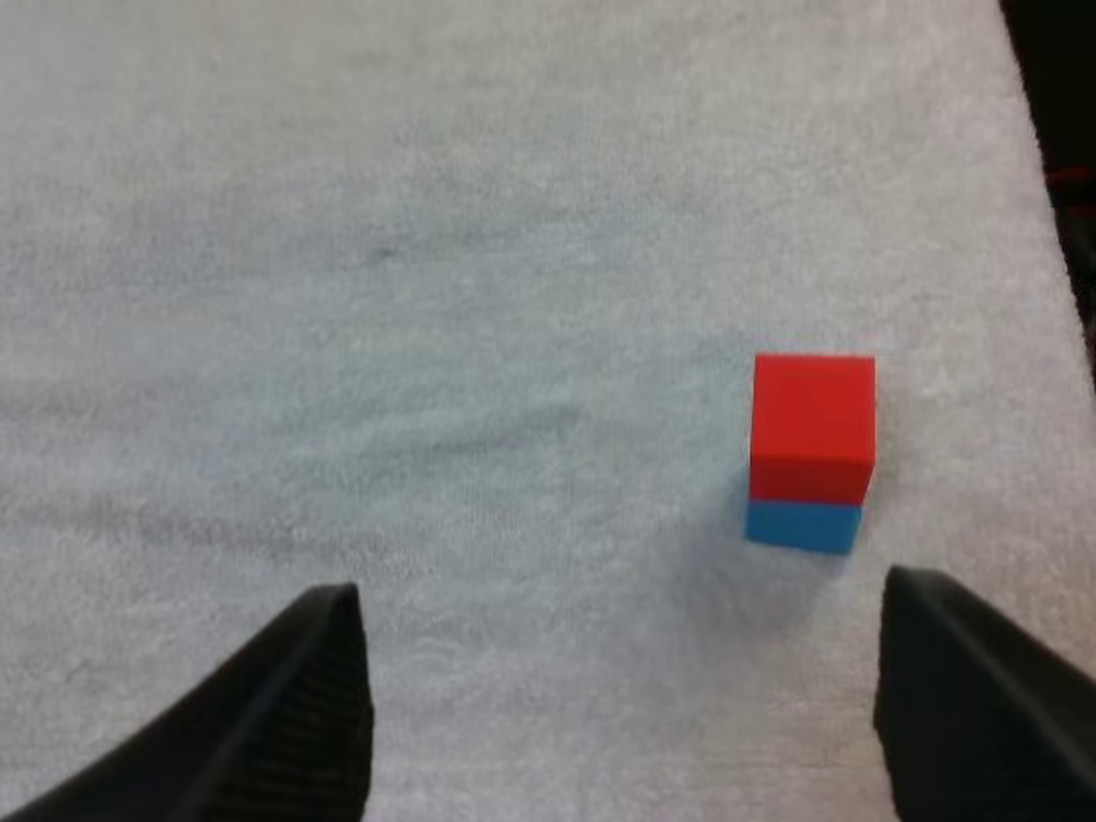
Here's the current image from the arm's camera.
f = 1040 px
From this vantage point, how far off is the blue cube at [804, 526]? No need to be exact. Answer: Looks like 38 cm.
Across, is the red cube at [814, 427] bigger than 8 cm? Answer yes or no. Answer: No
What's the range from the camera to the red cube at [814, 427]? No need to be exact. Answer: The depth is 34 cm.
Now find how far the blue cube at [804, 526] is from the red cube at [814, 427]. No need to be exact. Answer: Best guess: 6 cm.
